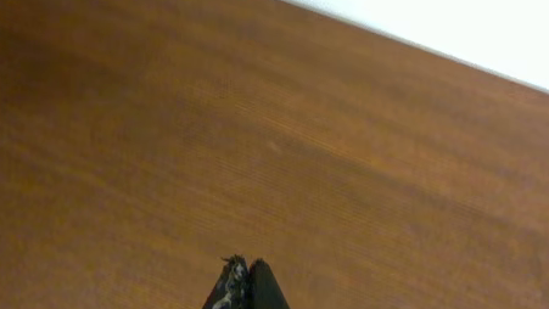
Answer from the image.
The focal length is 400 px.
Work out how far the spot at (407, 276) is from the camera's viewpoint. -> It's roughly 30.6cm from the lens.
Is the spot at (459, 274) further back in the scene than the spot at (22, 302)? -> yes
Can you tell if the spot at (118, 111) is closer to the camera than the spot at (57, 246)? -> no
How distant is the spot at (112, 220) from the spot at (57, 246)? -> About 4.2cm, straight-line.
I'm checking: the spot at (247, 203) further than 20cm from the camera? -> yes
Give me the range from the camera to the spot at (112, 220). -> 29.7cm or so.
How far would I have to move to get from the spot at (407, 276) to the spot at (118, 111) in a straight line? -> About 26.9cm.
